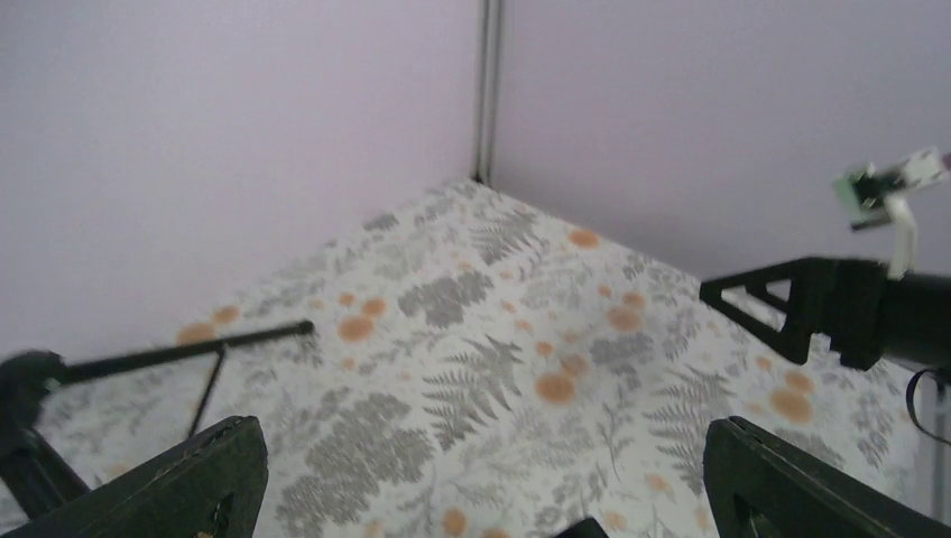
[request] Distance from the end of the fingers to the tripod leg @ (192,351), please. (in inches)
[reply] approximately 13.8 inches
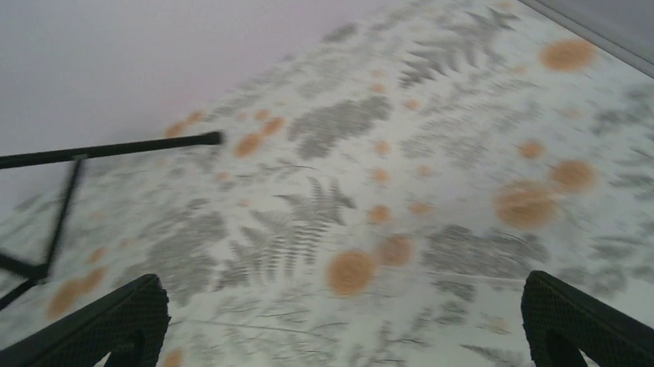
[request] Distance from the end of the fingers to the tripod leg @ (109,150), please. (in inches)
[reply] approximately 16.3 inches
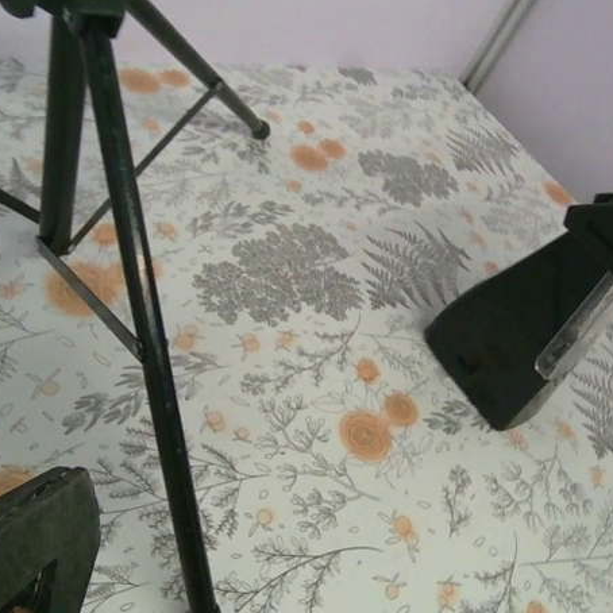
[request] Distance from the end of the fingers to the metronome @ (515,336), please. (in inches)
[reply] approximately 14.7 inches
